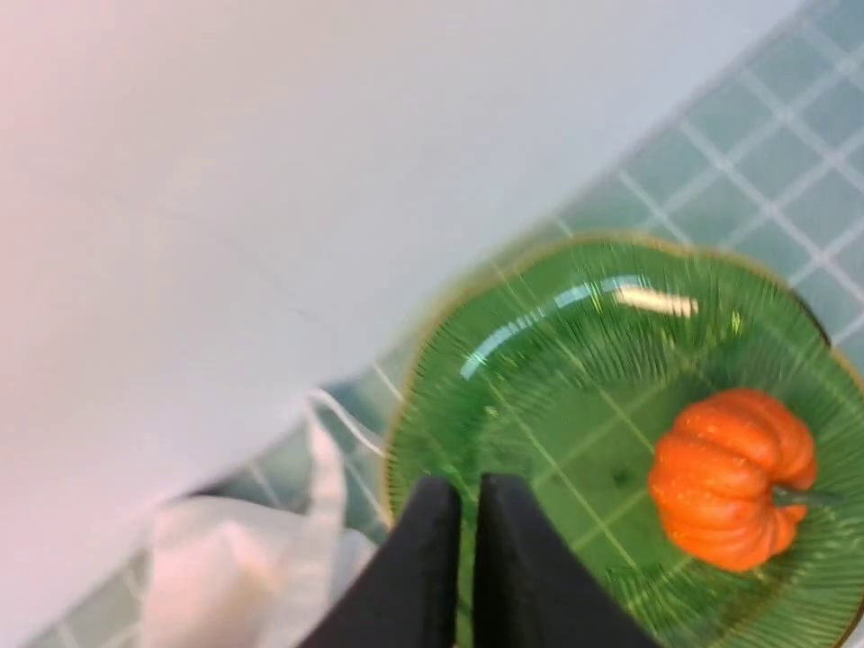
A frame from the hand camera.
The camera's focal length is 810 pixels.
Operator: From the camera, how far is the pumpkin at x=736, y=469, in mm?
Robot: I'd estimate 379mm.
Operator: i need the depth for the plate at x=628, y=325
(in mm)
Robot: I'd estimate 476mm.
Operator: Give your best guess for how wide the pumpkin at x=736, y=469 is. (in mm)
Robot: I'd estimate 75mm.
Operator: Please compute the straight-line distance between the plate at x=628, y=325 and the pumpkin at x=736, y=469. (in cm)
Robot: approx 12.2cm
